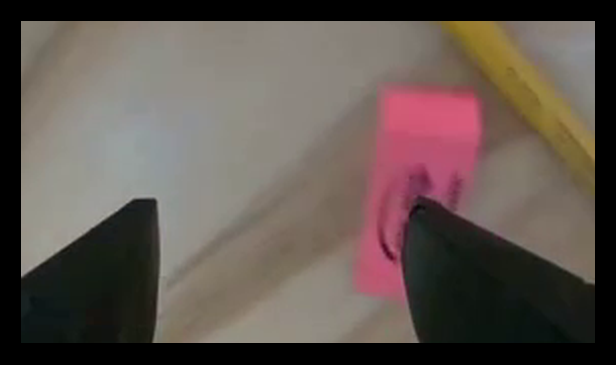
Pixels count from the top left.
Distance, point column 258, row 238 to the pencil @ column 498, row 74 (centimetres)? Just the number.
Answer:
6.8
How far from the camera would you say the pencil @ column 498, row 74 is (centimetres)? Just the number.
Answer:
14.0
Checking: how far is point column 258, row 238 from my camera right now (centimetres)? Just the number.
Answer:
16.4
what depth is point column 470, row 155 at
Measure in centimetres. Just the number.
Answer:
14.6
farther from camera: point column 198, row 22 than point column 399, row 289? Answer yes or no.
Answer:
no
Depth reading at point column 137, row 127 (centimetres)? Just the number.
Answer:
14.6
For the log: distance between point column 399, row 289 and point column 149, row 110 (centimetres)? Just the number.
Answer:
7.8
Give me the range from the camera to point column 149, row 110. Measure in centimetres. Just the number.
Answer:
14.4
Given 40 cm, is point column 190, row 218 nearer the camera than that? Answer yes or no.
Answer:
yes
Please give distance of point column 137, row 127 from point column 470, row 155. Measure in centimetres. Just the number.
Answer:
7.4
